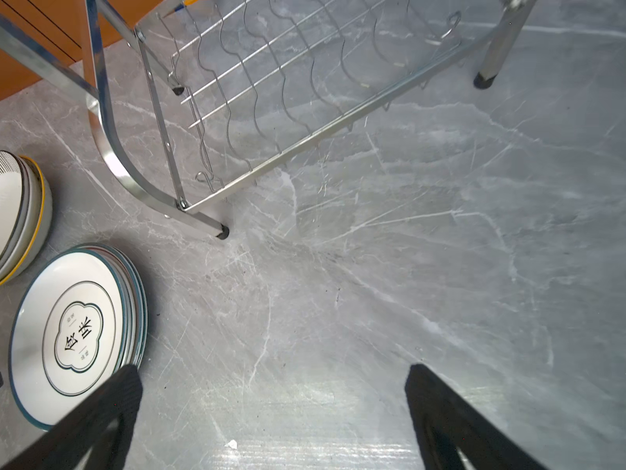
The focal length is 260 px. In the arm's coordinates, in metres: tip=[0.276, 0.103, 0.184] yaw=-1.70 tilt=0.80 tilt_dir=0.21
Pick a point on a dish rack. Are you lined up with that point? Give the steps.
Dish rack: at (279, 71)
Going straight down, the gripper lands at: (337, 336)
Offset right in the picture ≈ -0.058 m
Offset up in the picture ≈ 0.306 m
Picture right, in the arm's axes = (cos(yaw), sin(yaw)) = (cos(-1.70), sin(-1.70)) = (-0.129, -0.992)
Picture up, in the arm's axes = (-sin(yaw), cos(yaw)) = (0.992, -0.129)
Move = offset right * picture right + offset up * picture up = -0.058 * (-0.129, -0.992) + 0.306 * (0.992, -0.129) = (0.311, 0.018) m
Target = tip + move = (0.276, 0.103) + (0.311, 0.018) = (0.587, 0.121) m
Distance to move = sqrt(0.311^2 + 0.018^2) = 0.312 m
Lined up (within 0.02 m)? 0.312 >= 0.02, so no
